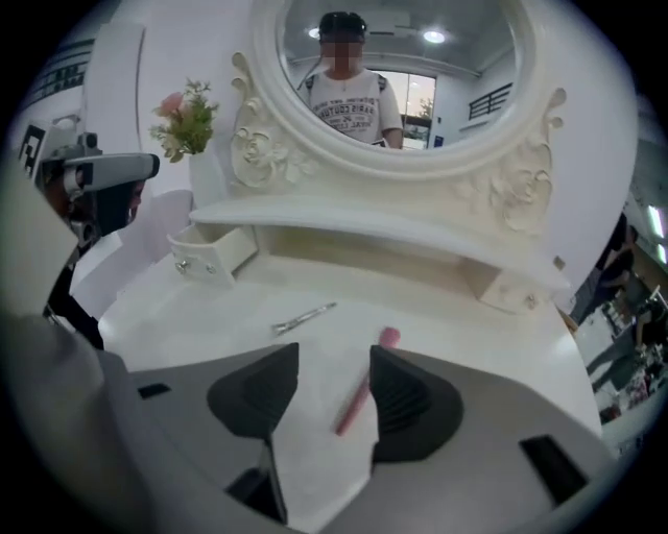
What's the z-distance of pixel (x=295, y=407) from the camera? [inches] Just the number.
4.3
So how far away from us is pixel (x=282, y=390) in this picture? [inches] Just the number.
2.9
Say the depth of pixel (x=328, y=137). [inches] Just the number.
8.3
